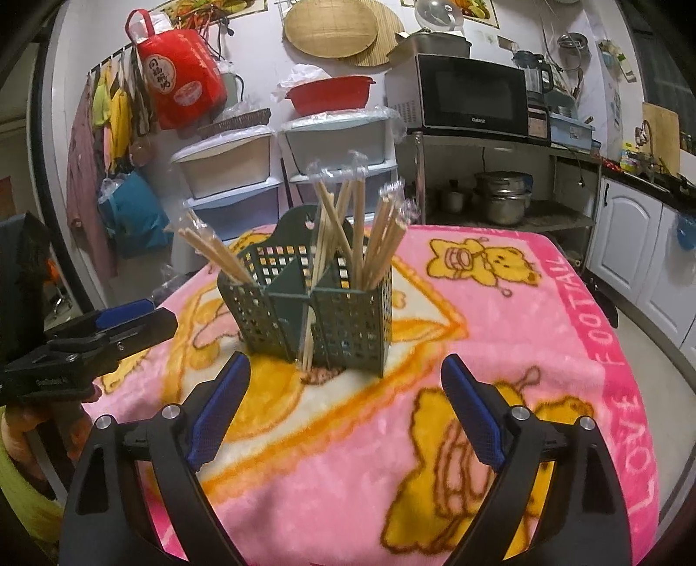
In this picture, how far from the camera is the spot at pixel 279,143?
Roughly 721 mm from the viewpoint.

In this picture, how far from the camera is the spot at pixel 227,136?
Roughly 640 mm from the viewpoint.

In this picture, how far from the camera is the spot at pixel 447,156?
Roughly 1088 mm from the viewpoint.

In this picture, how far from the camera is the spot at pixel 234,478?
Roughly 179 mm from the viewpoint.

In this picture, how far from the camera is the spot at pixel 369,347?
Roughly 258 mm from the viewpoint.

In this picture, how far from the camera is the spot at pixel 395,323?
Roughly 336 mm from the viewpoint.

